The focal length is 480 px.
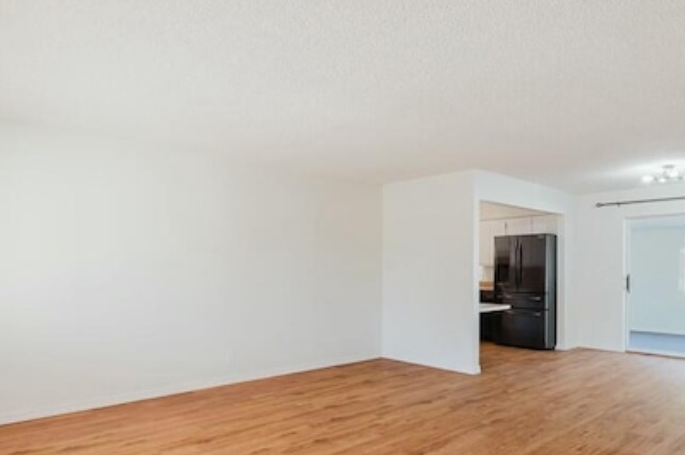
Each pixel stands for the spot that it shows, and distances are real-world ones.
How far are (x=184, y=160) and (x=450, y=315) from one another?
145 inches

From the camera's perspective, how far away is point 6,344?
4178mm

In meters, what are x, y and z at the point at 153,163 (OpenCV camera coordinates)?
(-1.91, -0.62, 5.15)

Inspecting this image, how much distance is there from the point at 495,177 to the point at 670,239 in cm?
513

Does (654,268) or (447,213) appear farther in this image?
(654,268)

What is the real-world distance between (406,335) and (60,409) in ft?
13.7

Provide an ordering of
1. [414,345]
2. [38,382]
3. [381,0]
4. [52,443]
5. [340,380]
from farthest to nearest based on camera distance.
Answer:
[414,345]
[340,380]
[38,382]
[52,443]
[381,0]

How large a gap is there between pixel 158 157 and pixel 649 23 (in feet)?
14.5

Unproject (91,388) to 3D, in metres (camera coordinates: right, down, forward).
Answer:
(-2.35, 1.54, 4.56)

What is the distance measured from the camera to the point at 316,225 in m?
6.48

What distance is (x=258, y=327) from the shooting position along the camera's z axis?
5778mm

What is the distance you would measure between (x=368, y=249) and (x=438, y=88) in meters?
3.84

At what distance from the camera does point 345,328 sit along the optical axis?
21.8ft

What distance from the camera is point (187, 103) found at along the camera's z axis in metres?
3.88

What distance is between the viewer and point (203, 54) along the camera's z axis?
9.88 ft

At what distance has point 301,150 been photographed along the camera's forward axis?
205 inches

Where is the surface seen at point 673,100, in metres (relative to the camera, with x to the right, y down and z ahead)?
(2.47, -0.93, 3.50)

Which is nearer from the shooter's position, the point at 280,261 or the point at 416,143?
the point at 416,143

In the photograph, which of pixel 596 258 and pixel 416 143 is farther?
pixel 596 258

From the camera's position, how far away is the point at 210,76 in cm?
333

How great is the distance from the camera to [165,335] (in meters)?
5.05

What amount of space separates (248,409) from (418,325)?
2890 mm

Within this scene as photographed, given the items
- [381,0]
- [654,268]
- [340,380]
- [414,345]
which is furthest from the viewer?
[654,268]
